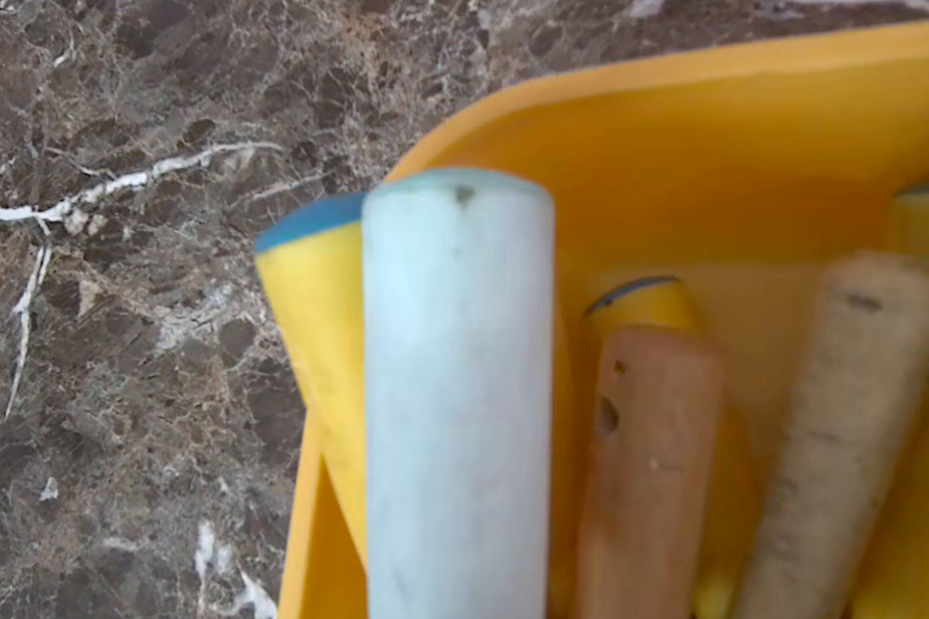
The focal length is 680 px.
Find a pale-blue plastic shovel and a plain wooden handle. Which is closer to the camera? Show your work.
Pale-blue plastic shovel: at (457, 428), depth ≈ 7.8 cm
Plain wooden handle: at (643, 534), depth ≈ 12.4 cm
Depths: 7.8 < 12.4
Answer: pale-blue plastic shovel
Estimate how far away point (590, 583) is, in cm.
13.1
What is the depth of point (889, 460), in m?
0.115
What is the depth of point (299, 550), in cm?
13.8
